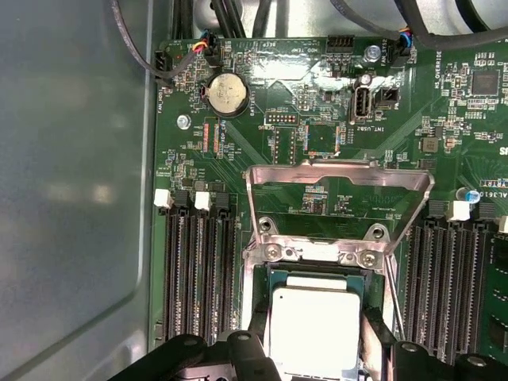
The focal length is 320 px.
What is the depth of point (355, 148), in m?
0.15
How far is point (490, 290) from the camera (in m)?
0.14
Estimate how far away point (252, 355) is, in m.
0.09
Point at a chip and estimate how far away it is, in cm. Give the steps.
Location: (486, 81)
Opposite edges: (472, 82), (498, 82)
Apparent size = 498 − 472 = 26 px
Actual size ≈ 1.1 cm
Distance = focal length × actual size ÷ apparent size = 320 × 1.1 ÷ 26 = 13.5 cm
